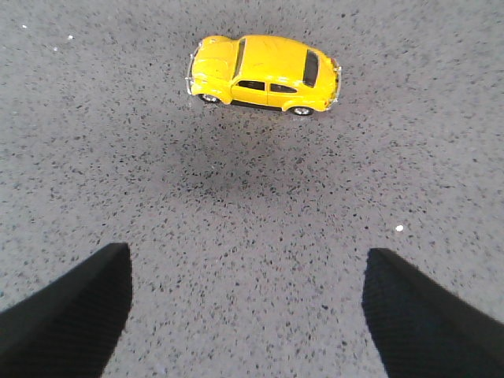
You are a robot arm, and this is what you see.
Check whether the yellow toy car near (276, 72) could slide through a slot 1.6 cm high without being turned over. Nope.
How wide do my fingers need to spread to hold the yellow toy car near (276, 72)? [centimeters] 5 cm.
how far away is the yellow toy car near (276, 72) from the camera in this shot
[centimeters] 26 cm.
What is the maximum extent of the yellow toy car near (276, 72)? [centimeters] 11 cm.
